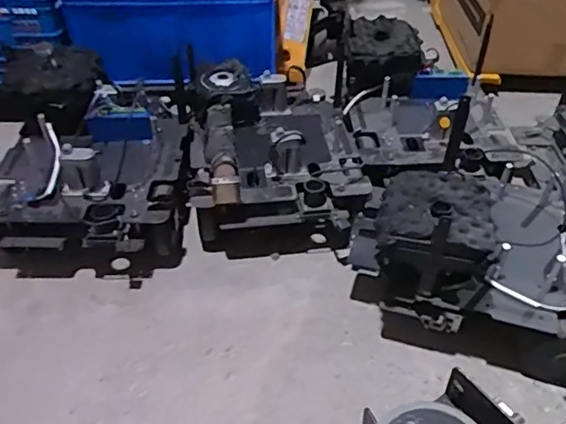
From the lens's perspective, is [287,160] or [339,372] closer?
[339,372]

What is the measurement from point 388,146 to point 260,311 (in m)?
0.56

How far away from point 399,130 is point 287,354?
2.297ft

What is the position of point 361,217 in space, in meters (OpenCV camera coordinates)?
(0.184, 0.012, 1.265)

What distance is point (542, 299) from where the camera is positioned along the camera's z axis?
3.407 ft

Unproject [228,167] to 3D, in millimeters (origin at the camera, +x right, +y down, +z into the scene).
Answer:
(-124, -102, 1245)

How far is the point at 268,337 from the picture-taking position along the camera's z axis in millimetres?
1175

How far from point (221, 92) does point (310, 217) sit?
405mm

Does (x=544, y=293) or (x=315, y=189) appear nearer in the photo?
(x=544, y=293)

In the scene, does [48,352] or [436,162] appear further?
[436,162]

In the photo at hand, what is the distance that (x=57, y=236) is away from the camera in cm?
118.2

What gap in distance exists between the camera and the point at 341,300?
48.91 inches

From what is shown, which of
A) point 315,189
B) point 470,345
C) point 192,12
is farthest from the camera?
point 192,12

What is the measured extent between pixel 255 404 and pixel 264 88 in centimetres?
84.3

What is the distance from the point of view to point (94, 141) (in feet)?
4.43

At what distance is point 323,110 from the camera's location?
1637 mm

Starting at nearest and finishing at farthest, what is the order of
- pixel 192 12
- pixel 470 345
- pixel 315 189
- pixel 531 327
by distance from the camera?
pixel 531 327
pixel 470 345
pixel 315 189
pixel 192 12

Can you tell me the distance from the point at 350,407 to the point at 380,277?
0.33m

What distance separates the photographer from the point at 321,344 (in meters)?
1.16

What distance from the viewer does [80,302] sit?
47.56 inches

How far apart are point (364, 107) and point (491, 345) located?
0.77m

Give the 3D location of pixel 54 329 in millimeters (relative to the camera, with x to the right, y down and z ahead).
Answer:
(-477, 246, 1163)

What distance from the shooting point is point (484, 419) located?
63.6cm
